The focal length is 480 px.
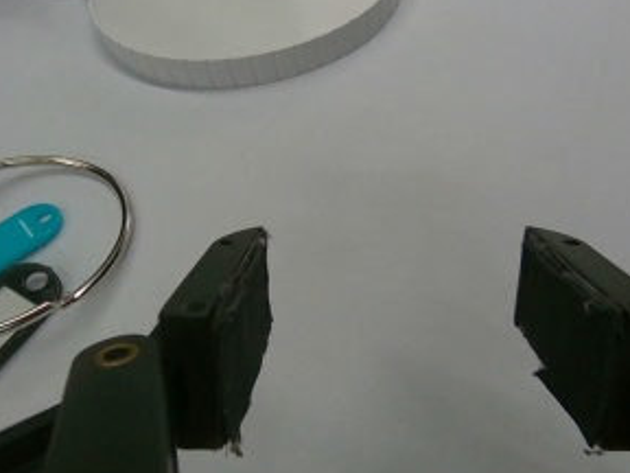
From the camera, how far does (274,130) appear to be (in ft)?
0.683

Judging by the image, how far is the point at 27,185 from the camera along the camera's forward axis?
0.208 metres

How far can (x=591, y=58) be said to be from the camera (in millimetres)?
210

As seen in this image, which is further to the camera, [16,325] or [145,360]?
[16,325]

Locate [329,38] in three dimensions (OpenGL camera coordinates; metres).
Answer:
(0.007, 0.093, -0.221)

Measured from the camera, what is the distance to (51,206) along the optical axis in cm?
19.6

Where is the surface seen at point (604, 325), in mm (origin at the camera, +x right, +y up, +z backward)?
(44, -14, -69)

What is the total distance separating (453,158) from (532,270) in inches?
4.10

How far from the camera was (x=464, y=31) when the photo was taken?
0.755 ft

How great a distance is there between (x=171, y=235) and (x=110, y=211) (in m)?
0.030

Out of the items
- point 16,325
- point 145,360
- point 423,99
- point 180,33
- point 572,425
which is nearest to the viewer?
point 145,360

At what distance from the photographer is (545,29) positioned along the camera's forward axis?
224 mm

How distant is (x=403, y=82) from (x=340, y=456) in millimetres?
160

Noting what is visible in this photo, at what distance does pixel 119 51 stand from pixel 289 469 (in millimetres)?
208

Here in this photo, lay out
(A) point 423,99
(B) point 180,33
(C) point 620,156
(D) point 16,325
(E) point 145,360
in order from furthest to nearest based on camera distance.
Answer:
(B) point 180,33, (A) point 423,99, (C) point 620,156, (D) point 16,325, (E) point 145,360

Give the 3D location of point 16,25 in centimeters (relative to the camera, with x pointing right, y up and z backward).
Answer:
(-16.8, 12.0, -28.1)

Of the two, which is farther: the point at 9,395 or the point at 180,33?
the point at 180,33

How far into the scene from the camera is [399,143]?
19.5 centimetres

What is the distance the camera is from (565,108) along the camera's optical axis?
0.194 meters

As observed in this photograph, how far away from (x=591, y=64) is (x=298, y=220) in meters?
0.154

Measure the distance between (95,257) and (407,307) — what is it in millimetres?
116

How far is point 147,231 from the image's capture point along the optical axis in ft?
0.611

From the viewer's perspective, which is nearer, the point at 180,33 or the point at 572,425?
the point at 572,425
